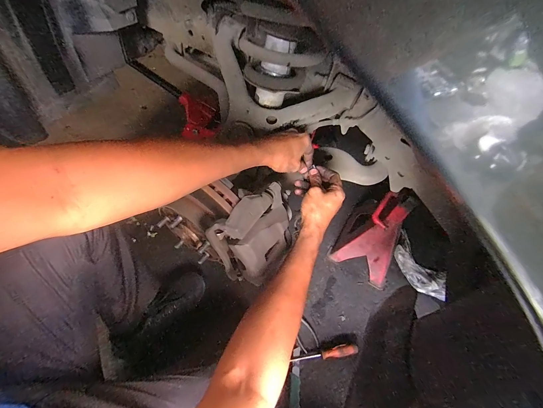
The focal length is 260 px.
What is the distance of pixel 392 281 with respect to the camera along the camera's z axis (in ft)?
2.893

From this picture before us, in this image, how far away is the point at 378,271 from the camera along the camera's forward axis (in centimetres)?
82.1

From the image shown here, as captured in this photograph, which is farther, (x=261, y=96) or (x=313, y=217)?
(x=261, y=96)

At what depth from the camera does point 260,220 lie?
0.419 m

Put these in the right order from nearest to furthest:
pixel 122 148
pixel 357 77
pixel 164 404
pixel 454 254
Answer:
pixel 122 148, pixel 164 404, pixel 357 77, pixel 454 254

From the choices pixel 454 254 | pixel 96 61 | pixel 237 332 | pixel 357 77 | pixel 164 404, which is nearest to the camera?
pixel 237 332

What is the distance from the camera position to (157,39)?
2.627 ft

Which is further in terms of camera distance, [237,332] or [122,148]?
[237,332]

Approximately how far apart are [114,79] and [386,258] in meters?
0.956

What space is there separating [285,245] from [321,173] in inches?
6.45

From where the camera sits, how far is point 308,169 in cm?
52.9

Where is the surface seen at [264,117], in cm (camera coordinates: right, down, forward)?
(-1.3, -16.2, 48.1)

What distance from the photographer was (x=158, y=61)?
0.865 meters

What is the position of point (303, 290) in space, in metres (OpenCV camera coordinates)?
(0.049, 0.131, 0.388)

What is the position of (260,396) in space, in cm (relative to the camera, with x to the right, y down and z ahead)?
(-1.3, 22.4, 30.0)

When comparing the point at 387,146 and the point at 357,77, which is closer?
the point at 357,77

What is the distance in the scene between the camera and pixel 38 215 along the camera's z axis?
0.208 m

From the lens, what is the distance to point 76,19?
1.772 feet

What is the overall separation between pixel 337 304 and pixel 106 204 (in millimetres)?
739

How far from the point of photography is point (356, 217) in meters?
0.919

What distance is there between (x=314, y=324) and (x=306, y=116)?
60.0 cm

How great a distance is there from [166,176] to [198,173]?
0.043 meters

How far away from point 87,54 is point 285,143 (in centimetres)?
57.7
